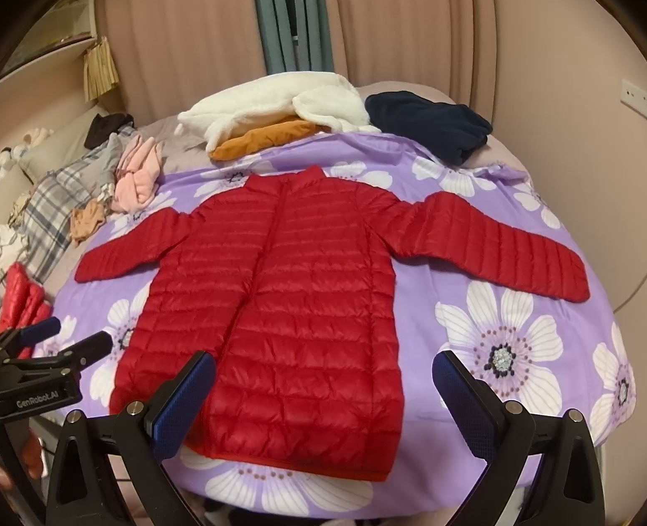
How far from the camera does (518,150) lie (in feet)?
3.12

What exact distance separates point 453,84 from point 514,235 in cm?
125.1

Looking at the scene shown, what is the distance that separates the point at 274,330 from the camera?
29.0 centimetres

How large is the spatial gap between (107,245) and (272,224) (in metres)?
0.49

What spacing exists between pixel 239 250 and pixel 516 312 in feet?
1.47

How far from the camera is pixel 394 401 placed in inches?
8.89

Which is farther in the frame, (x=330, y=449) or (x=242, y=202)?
(x=242, y=202)

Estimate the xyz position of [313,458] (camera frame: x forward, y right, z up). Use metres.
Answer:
(0.190, -0.010, -0.183)

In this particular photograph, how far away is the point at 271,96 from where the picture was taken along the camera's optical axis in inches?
23.38

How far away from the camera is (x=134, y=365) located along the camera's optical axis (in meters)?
0.28

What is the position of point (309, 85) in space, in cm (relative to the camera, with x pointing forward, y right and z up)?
(61.9, -4.1, 51.9)

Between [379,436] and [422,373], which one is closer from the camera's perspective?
[379,436]

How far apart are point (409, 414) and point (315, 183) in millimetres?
461

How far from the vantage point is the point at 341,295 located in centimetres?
32.4

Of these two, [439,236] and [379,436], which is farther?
[439,236]

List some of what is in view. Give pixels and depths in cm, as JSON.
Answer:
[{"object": "red quilted puffer jacket", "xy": [285, 309], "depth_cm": 31.5}, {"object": "purple flowered sheet", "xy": [494, 334], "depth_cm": 27.5}]

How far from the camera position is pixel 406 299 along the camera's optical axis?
0.33 meters

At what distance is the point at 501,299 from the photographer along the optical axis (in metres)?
0.31
